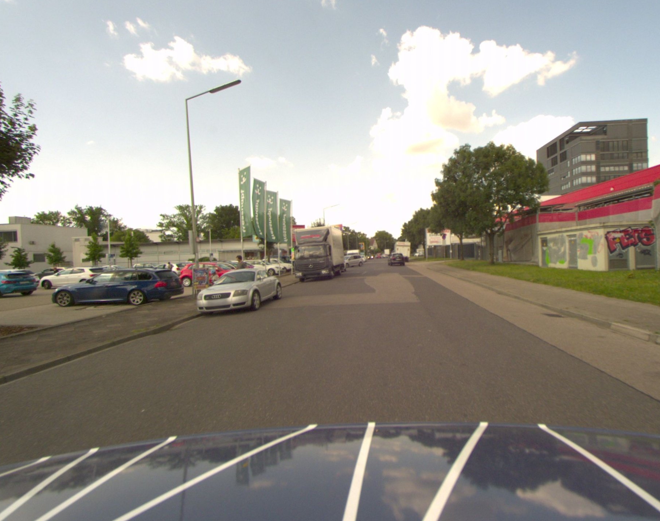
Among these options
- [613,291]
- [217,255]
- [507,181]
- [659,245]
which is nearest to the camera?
[613,291]

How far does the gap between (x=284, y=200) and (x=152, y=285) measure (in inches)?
705

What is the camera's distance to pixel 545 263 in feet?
76.1

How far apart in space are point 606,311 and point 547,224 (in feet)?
62.3

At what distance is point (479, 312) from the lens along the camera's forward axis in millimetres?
9240

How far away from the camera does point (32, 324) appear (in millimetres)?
11475

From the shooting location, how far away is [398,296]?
13.0 meters

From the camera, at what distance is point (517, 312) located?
9.43 meters

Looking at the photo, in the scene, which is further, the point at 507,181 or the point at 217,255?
the point at 217,255

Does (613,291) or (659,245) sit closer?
(613,291)

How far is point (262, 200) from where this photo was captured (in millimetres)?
23904

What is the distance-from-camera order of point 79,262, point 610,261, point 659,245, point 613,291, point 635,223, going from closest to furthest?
point 613,291 → point 659,245 → point 610,261 → point 635,223 → point 79,262

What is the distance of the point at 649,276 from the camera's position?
42.6 feet

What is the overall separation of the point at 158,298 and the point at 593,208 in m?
27.5

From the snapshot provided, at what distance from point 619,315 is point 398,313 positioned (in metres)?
5.63

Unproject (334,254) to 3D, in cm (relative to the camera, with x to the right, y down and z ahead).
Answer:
(50, -45, 2311)

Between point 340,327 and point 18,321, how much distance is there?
11.0 meters

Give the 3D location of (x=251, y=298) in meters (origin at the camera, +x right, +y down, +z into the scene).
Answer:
(-2.35, 1.16, 10.81)

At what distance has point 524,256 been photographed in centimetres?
2664

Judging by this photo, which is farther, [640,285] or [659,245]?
[659,245]

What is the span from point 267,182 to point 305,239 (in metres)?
5.26

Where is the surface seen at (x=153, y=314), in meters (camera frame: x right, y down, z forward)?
(-5.73, 1.78, 11.92)

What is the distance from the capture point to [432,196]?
95.0ft
